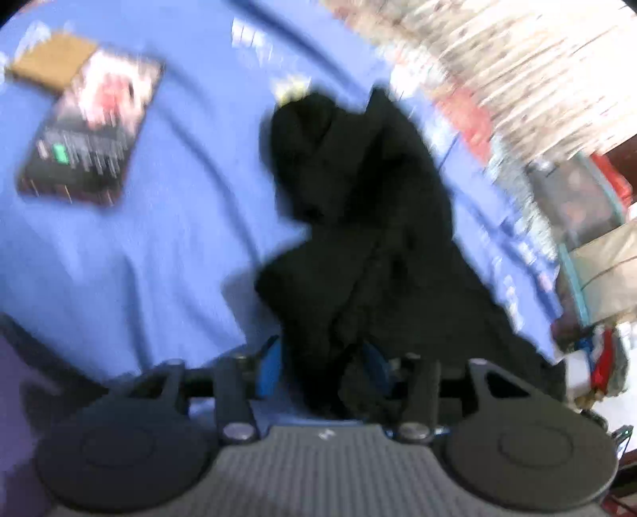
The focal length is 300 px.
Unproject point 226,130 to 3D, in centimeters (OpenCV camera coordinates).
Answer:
(-8.2, -11.7, 21.2)

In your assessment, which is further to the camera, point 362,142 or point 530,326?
point 530,326

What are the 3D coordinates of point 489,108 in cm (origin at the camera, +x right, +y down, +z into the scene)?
(78.7, -80.0, 111.8)

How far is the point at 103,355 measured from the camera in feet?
0.359

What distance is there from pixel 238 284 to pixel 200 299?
27mm

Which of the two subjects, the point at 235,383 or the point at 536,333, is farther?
the point at 536,333

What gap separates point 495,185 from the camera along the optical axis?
2.149 ft

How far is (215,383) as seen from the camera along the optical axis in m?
0.078

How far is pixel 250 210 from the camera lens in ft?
0.656

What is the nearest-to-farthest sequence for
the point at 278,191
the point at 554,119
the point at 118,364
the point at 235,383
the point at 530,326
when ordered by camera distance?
the point at 235,383, the point at 118,364, the point at 278,191, the point at 530,326, the point at 554,119

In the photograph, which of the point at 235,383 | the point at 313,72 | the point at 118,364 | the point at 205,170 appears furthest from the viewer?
the point at 313,72

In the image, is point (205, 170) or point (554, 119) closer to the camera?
point (205, 170)

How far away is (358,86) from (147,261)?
493 mm

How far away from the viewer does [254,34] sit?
0.338 m

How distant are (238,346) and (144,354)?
0.175ft

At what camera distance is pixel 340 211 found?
233 mm

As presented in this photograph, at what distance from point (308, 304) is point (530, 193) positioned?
1.130 meters

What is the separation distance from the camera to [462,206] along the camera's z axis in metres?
0.556

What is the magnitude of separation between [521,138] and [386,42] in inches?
43.04

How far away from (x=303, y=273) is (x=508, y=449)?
13.3 cm

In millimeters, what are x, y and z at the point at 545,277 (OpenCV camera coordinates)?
(698, 13, 762)

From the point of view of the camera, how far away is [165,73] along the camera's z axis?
0.188m

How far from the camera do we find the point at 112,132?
0.454 ft
